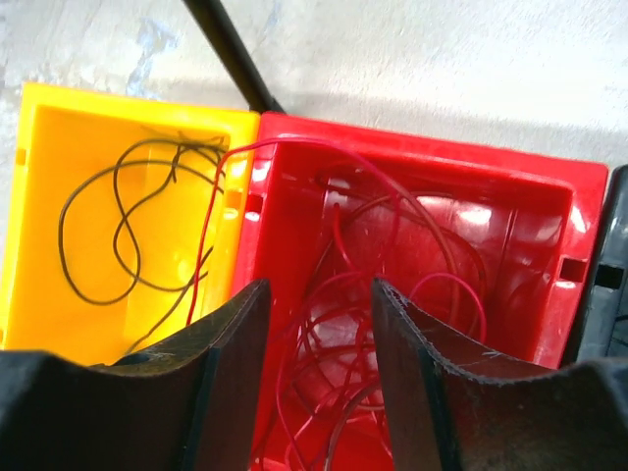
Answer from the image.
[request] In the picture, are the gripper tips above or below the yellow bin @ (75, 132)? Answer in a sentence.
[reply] The gripper tips appear below the yellow bin @ (75, 132) in the picture.
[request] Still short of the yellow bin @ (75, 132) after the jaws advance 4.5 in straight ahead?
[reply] nope
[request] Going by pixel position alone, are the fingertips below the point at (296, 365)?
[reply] Nope.
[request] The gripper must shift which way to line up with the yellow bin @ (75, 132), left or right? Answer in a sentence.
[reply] The lateral correction needed for the yellow bin @ (75, 132) is to the left.
